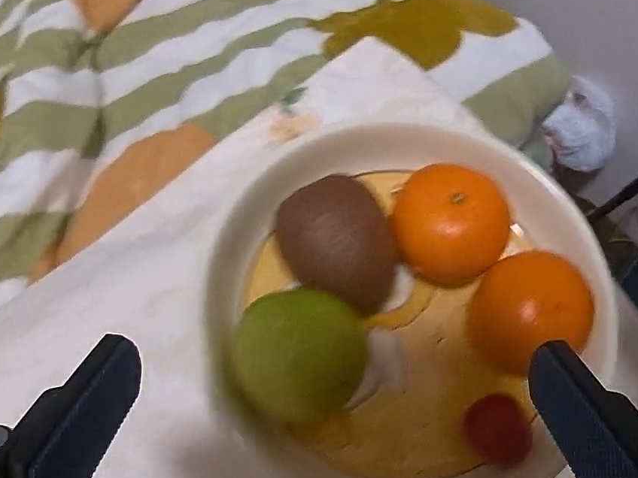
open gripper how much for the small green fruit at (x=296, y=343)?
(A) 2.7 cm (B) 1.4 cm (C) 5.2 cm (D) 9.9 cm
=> C
